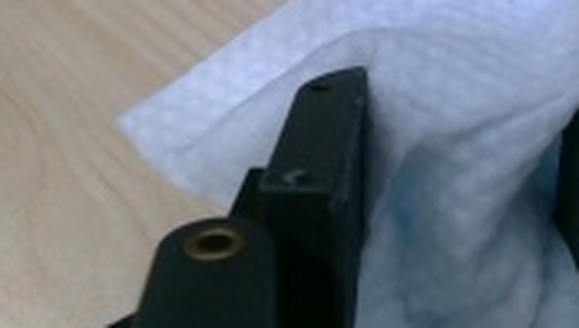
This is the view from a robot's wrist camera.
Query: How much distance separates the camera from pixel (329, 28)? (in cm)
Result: 12.7 centimetres
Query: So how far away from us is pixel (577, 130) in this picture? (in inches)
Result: 3.5 inches
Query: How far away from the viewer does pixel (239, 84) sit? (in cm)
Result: 13.9 centimetres
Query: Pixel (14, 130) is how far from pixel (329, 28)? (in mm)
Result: 104 millimetres
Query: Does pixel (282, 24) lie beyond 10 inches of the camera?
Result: no
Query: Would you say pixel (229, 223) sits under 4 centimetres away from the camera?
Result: no
